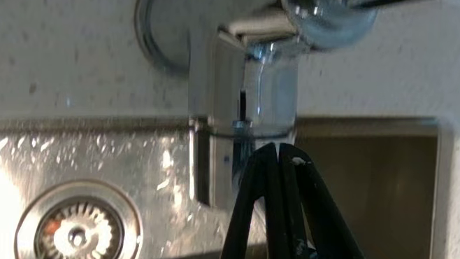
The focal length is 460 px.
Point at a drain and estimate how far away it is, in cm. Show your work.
Pixel: (77, 239)
Edges: (16, 239), (140, 239)
Span in pixels = 140 - 16 = 124 px
Physical span ≈ 10.9 cm
Depth = focal length × physical span / span in pixels = 460 × 10.9 / 124 = 40.4 cm
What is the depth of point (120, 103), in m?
0.209
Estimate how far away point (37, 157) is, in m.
0.367
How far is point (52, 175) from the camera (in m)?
0.384
